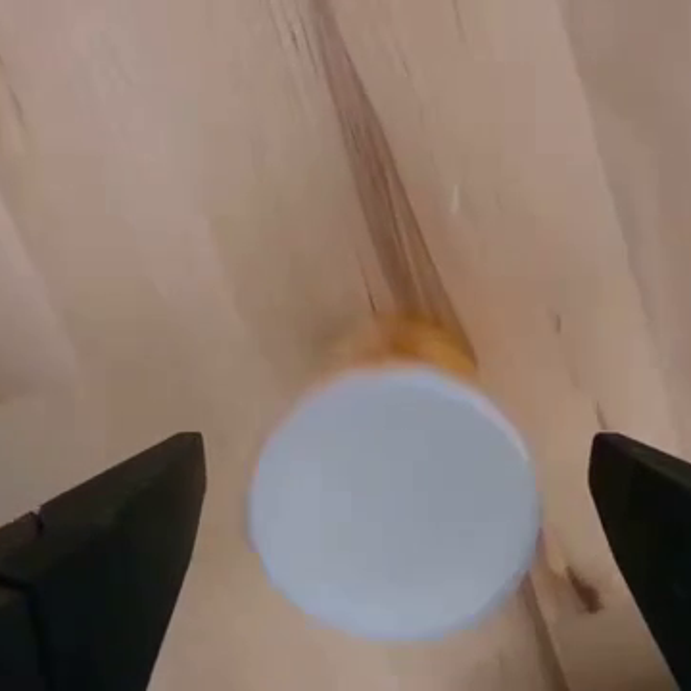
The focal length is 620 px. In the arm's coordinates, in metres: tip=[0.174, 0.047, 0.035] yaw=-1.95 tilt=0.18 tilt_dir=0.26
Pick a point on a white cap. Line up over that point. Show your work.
White cap: pixel (392, 496)
Where the gripper would land: (406, 454)
Offset right in the image ≈ -0.002 m
Offset up in the image ≈ 0.001 m
Image right, in the arm's axes = (cos(yaw), sin(yaw)) = (cos(-1.95), sin(-1.95)) = (-0.370, -0.929)
Image up, in the arm's axes = (-sin(yaw), cos(yaw)) = (0.929, -0.370)
Move = offset right × image right + offset up × image up = -0.002 × (-0.370, -0.929) + 0.001 × (0.929, -0.370) = (0.002, 0.001) m
Goal = tip + move = (0.174, 0.047) + (0.002, 0.001) = (0.176, 0.048) m
Length of the move = √(0.002² + 0.001²) = 0.002 m
Lined up to begin with (within 0.02 m)? 0.002 < 0.02, so yes
